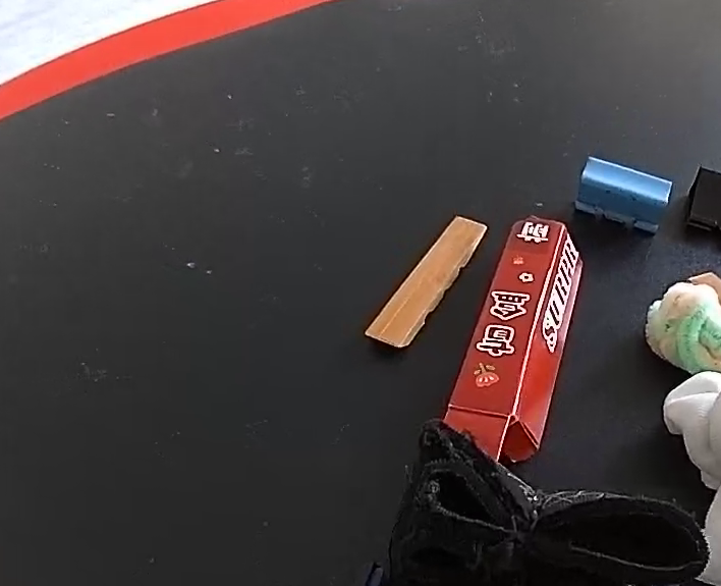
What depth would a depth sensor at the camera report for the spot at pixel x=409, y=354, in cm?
about 18.3 centimetres
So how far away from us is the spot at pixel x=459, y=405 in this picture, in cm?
about 15.3 centimetres
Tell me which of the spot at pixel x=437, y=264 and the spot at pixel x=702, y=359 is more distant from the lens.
the spot at pixel x=437, y=264
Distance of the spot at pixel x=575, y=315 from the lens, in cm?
about 18.8 centimetres
